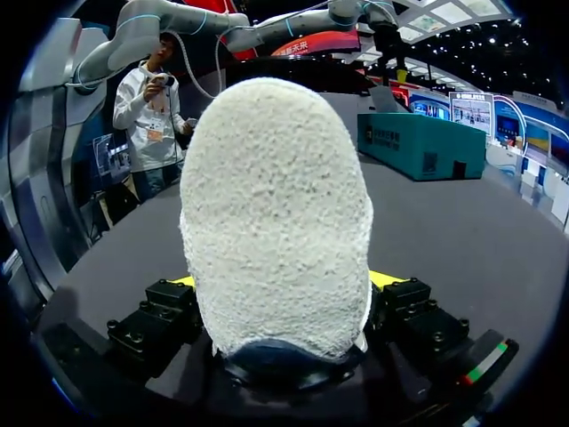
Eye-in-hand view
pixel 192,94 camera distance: 2128 mm
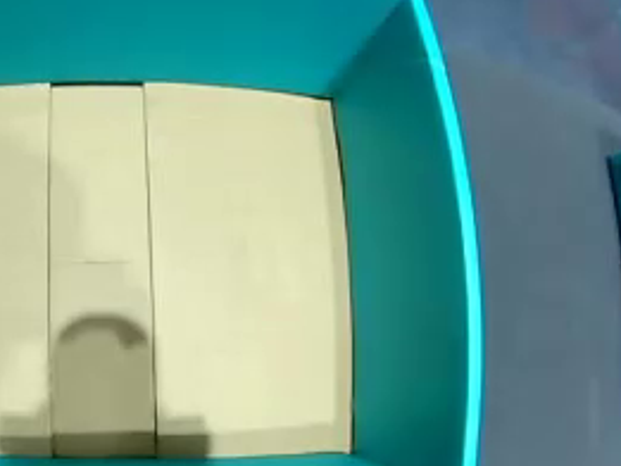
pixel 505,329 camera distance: 432 mm
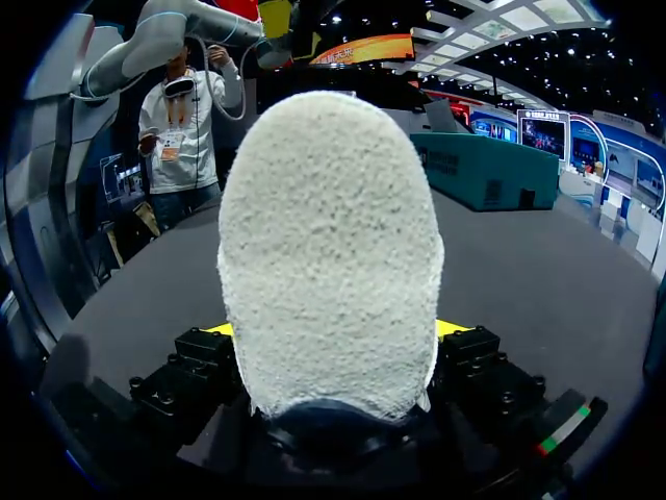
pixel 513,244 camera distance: 231 mm
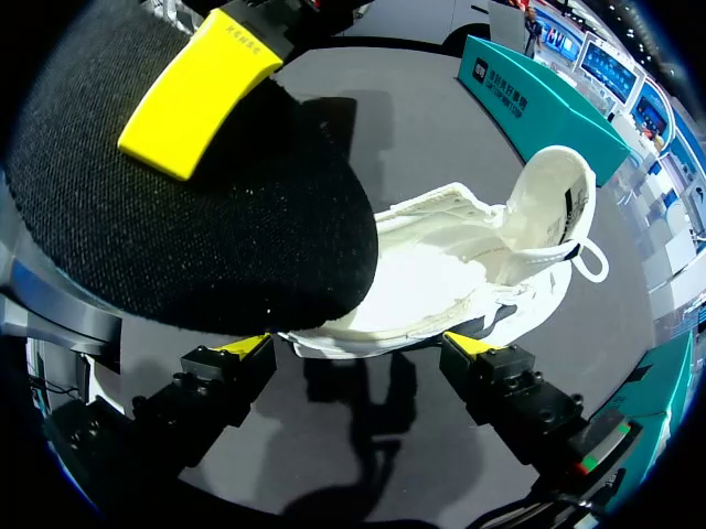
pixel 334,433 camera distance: 155 mm
